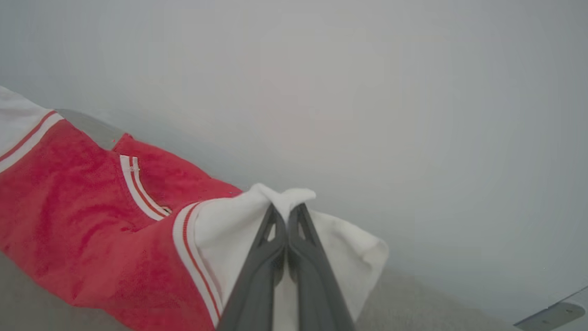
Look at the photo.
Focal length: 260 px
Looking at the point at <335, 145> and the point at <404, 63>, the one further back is the point at <335, 145>.
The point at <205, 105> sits 43.6cm from the camera.
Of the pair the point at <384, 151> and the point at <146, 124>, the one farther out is the point at <146, 124>.
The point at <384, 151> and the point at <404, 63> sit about 12.2cm from each other.
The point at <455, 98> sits 31.1cm from the camera.
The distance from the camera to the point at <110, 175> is 31.9cm.
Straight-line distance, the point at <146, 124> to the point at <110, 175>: 22.7cm.
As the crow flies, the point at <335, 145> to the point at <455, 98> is 16.1cm.
